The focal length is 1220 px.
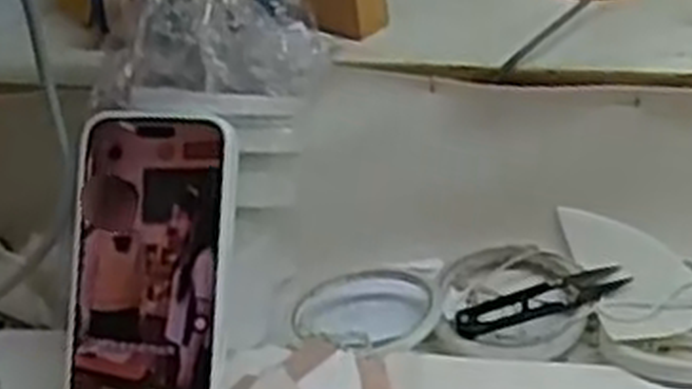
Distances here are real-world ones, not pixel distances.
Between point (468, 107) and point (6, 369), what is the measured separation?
0.980 feet

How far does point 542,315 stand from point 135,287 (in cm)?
22.6

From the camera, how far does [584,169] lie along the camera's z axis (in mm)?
702

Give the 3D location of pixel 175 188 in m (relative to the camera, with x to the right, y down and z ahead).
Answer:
(-0.084, -0.003, 0.610)

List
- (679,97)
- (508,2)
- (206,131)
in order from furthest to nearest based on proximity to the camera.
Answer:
(508,2) > (679,97) > (206,131)

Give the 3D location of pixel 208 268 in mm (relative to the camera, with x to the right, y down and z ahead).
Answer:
(-67, 36, 601)

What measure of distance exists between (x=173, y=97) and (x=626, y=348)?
0.27m

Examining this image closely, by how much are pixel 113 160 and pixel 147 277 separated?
0.208 ft

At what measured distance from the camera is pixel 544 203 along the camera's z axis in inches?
27.92

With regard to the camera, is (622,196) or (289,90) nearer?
(289,90)

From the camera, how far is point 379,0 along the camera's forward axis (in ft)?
2.44

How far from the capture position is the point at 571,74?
0.69m

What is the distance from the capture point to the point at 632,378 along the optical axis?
613mm

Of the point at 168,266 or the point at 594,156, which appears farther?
the point at 594,156

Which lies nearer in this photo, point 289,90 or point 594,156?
point 289,90

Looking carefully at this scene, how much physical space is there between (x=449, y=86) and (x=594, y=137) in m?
0.09

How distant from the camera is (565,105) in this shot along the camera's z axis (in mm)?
700

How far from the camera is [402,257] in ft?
2.38

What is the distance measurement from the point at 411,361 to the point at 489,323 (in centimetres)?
6.1

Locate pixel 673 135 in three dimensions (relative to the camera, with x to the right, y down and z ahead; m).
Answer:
(0.186, -0.034, 0.685)

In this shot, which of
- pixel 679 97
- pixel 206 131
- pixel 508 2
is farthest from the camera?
pixel 508 2

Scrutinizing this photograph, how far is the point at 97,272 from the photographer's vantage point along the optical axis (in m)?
0.62

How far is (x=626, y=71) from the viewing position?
2.222ft
